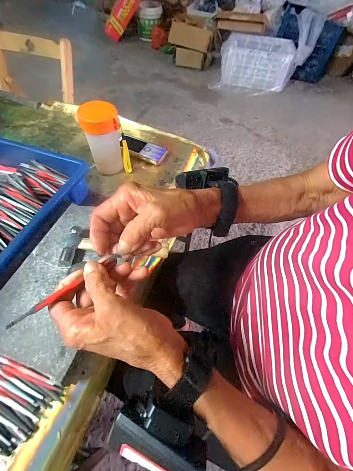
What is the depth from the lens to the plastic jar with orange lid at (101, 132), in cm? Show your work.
Edges: (93, 100), (115, 174)
True size across the view ~ 15.9 cm
Apparent size = sqrt((115 - 93)**2 + (174 - 100)**2) = 77 px
Focal length ~ 230 px
Distance from the camera = focal length * true size / apparent size = 230 * 15.9 / 77 = 47.5 cm
